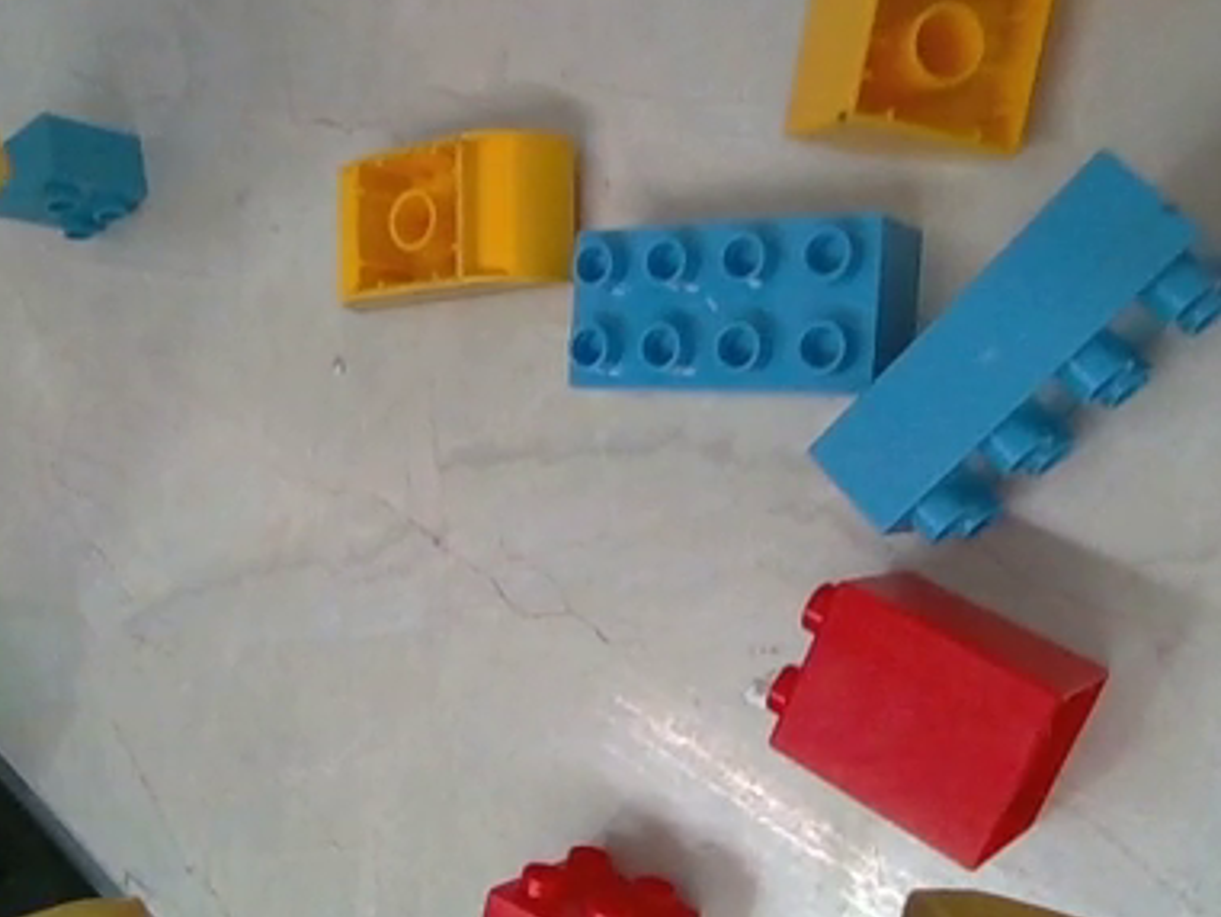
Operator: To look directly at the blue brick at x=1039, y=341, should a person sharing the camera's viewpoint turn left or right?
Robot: right
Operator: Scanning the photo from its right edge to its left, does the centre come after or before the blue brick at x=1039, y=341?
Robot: after
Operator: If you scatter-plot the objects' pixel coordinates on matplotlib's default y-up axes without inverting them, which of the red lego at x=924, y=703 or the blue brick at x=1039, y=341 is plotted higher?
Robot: the red lego
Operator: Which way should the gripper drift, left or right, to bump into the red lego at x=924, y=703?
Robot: right
